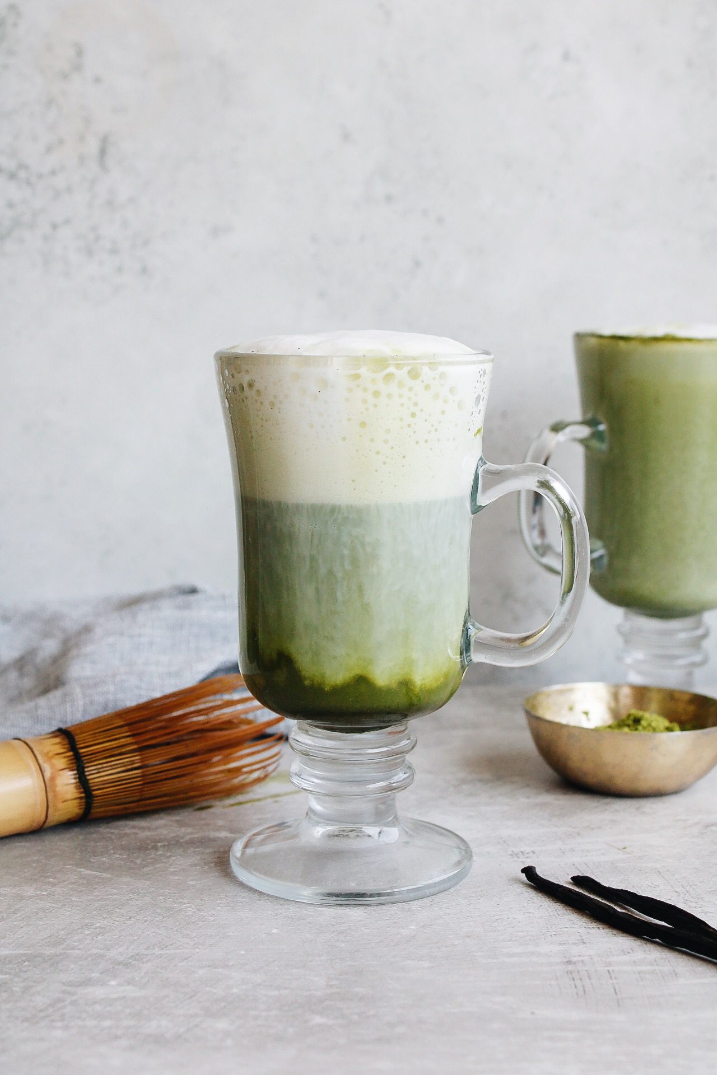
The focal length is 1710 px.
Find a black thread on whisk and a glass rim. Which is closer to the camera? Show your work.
Black thread on whisk: pixel (79, 772), depth ≈ 48.9 cm
Glass rim: pixel (362, 359), depth ≈ 43.2 cm
Compare the depths: 43.2 < 48.9
Answer: glass rim
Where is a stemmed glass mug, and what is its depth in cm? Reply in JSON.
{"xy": [366, 597], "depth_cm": 44.7}
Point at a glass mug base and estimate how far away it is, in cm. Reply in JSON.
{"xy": [350, 828], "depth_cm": 47.5}
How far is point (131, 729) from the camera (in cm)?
50.4
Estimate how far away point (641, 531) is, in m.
0.576
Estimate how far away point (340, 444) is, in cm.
43.8
